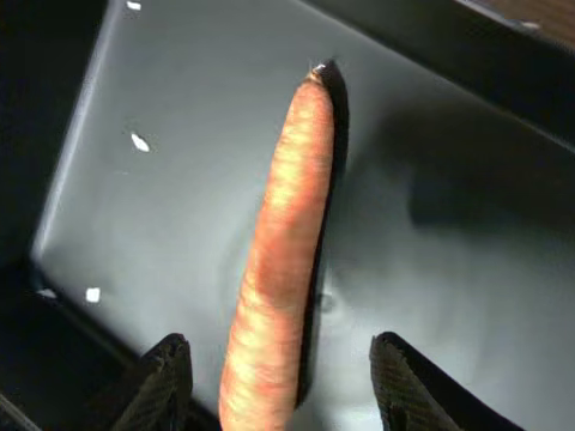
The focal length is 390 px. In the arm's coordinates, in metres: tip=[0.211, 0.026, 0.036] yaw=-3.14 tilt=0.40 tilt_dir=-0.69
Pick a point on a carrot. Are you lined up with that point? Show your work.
Carrot: at (259, 377)
Going straight down, the gripper lands at: (309, 295)
Error right in the image ≈ -0.014 m
Error up in the image ≈ -0.028 m
Image right, in the arm's axes = (cos(yaw), sin(yaw)) = (cos(-3.14), sin(-3.14)) = (-1.000, -0.002)
Image up, in the arm's axes = (-sin(yaw), cos(yaw)) = (0.002, -1.000)
Move = error right × image right + error up × image up = -0.014 × (-1.000, -0.002) + (-0.028) × (0.002, -1.000) = (0.014, 0.028) m
Goal = tip + move = (0.211, 0.026) + (0.014, 0.028) = (0.225, 0.054) m
Length of the move = √(0.014² + 0.028²) = 0.031 m
Lined up (within 0.02 m)? 0.031 ≥ 0.02, so no
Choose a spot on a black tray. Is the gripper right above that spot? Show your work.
Black tray: at (491, 244)
Going straight down, the gripper lands at: (309, 295)
Error right in the image ≈ 0.054 m
Error up in the image ≈ 0.021 m
Image right, in the arm's axes = (cos(yaw), sin(yaw)) = (cos(-3.14), sin(-3.14)) = (-1.000, -0.002)
Image up, in the arm's axes = (-sin(yaw), cos(yaw)) = (0.002, -1.000)
Move = error right × image right + error up × image up = 0.054 × (-1.000, -0.002) + 0.021 × (0.002, -1.000) = (-0.054, -0.021) m
Goal = tip + move = (0.211, 0.026) + (-0.054, -0.021) = (0.157, 0.005) m
Length of the move = √((-0.054)² + (-0.021)²) = 0.058 m
Lined up (within 0.02 m)? 0.058 ≥ 0.02, so no
